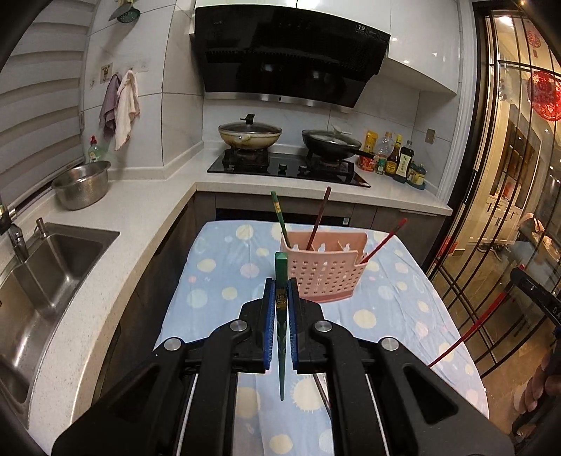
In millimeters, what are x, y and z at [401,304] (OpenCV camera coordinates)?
(299, 190, 452)

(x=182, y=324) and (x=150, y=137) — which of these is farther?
(x=150, y=137)

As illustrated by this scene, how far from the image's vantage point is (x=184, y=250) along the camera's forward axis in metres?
0.750

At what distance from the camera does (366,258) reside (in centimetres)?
42.1

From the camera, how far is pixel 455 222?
959 millimetres

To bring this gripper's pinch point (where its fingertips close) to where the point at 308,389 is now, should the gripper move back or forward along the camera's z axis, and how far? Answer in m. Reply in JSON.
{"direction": "forward", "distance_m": 0.148}

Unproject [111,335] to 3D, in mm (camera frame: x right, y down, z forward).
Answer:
(-304, 193, 260)

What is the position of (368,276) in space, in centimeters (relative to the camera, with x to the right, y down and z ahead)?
(23.2, 13.0, 53.1)

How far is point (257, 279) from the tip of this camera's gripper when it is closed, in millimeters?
363

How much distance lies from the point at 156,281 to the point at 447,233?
1.446 meters

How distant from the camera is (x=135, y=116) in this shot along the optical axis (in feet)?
2.025

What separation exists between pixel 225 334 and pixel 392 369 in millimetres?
58

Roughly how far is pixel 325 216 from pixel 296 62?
0.799 m

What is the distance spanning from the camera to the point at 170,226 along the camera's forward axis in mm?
569

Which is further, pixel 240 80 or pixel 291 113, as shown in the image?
pixel 291 113

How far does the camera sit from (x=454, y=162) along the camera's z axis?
873mm

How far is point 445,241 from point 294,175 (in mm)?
1007

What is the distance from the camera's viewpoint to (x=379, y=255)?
24.32 inches

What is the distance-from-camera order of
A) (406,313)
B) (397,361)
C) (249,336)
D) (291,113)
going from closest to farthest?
(397,361) → (249,336) → (406,313) → (291,113)

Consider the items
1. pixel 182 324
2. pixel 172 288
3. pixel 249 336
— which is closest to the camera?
pixel 249 336

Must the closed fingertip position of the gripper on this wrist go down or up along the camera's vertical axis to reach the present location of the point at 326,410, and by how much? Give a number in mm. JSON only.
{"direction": "down", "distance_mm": 255}

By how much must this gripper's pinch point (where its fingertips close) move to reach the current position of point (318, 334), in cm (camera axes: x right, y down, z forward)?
(1.4, 0.4, -5.9)

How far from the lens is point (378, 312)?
430 millimetres

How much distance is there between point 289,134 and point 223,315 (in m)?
1.167

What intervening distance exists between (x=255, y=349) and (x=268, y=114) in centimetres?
133.7

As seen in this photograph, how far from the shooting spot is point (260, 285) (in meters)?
0.468

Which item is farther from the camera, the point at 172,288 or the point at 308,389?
the point at 172,288
